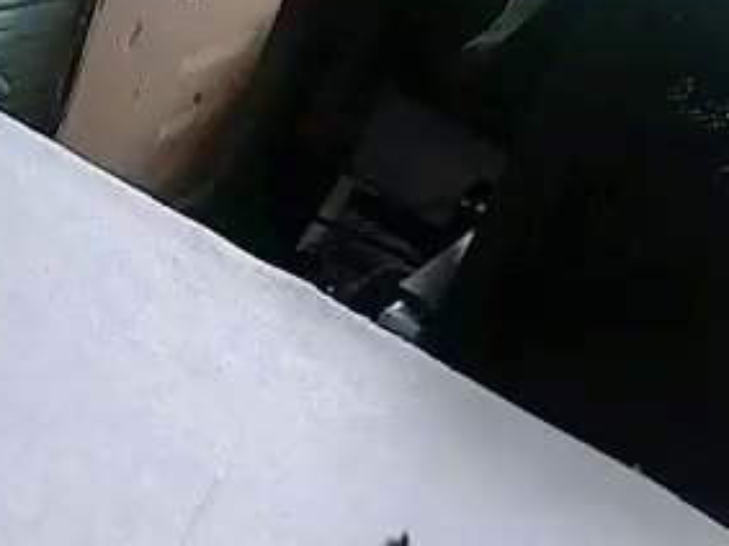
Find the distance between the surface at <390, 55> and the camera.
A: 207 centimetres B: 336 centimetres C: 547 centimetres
A: 207 centimetres

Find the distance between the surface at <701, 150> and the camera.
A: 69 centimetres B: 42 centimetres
A: 69 centimetres

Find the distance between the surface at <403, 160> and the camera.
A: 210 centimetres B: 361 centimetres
A: 210 centimetres

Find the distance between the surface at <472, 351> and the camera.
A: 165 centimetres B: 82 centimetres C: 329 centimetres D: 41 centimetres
B: 82 centimetres

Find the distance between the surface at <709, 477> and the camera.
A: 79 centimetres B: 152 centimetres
A: 79 centimetres

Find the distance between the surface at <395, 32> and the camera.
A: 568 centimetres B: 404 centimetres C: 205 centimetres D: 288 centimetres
C: 205 centimetres

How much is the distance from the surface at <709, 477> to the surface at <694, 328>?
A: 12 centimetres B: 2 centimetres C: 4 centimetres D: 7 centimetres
A: 12 centimetres

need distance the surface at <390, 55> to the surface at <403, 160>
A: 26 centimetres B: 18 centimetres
B: 18 centimetres

